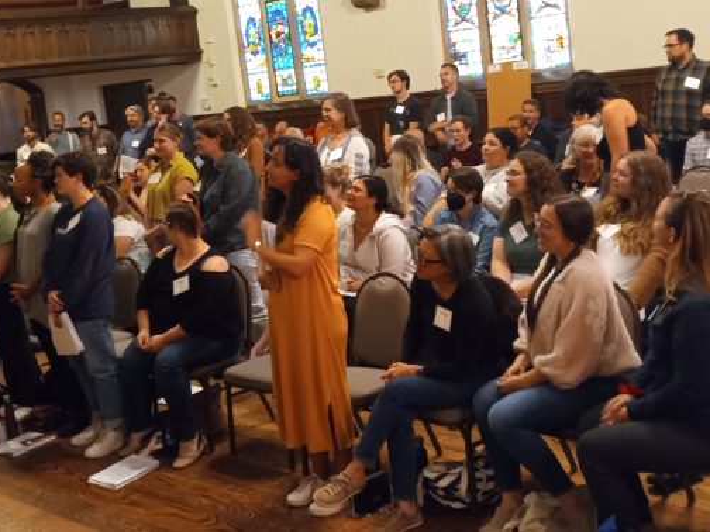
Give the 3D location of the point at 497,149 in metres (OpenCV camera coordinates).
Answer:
(0.80, -0.65, 5.87)

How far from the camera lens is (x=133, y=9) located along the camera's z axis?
15020mm

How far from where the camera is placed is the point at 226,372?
4.72 meters

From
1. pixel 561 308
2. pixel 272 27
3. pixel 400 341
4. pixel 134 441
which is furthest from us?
pixel 272 27

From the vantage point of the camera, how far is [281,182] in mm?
3964

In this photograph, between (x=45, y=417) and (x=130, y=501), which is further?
(x=45, y=417)

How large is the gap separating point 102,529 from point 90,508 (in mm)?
267

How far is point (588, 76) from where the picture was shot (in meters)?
6.29

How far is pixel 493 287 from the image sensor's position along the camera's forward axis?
12.9 ft

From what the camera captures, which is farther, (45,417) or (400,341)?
(45,417)

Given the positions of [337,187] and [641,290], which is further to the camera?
[337,187]

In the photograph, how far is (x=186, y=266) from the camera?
15.8 feet

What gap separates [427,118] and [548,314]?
8.82 metres

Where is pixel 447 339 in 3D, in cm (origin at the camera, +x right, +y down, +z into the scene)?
(34, 27, 385)

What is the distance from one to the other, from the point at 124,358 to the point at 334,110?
258 cm

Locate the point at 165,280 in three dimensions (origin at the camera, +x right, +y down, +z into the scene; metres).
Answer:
(-0.90, 0.07, 4.92)

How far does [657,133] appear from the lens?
7.87 m

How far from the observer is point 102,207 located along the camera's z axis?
4983 mm

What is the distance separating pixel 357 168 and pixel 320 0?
7273 mm

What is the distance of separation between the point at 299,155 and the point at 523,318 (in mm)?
1029

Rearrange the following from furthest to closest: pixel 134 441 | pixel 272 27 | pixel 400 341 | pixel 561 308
pixel 272 27
pixel 134 441
pixel 400 341
pixel 561 308

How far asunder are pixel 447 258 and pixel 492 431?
2.05 ft

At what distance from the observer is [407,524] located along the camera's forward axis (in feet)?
12.9
